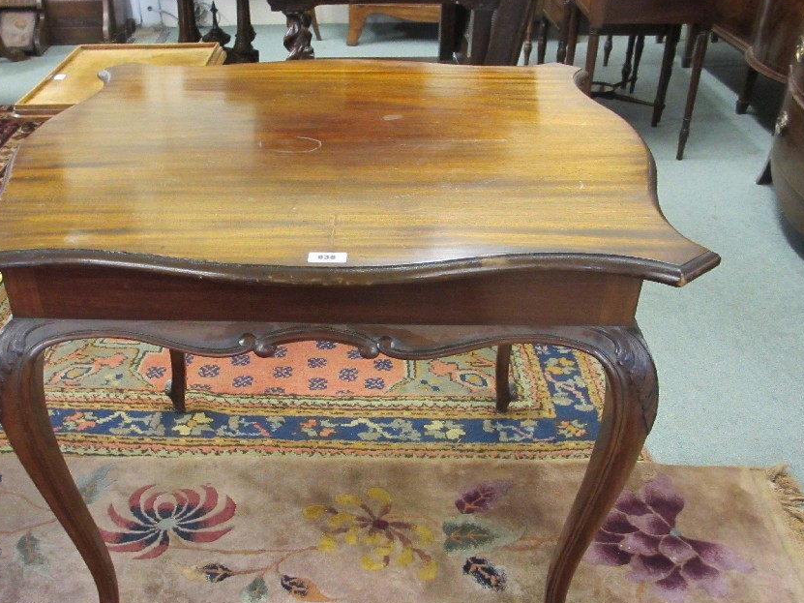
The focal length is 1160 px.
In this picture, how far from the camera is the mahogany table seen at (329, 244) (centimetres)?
It's about 148 centimetres away.
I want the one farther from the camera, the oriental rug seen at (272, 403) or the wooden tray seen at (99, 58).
That would be the wooden tray.
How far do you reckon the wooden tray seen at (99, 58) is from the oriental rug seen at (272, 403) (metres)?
Best guess: 1.06 metres.
